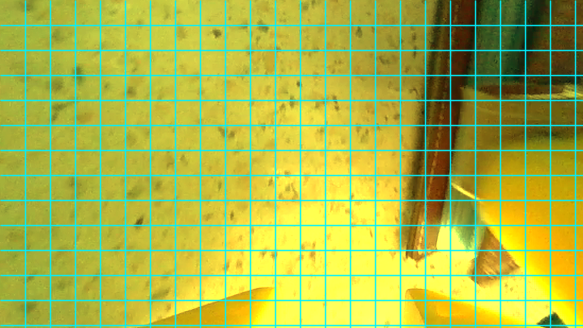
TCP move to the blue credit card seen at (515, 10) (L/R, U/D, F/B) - 0.044 m to the right, 0.058 m up, 0.044 m forward
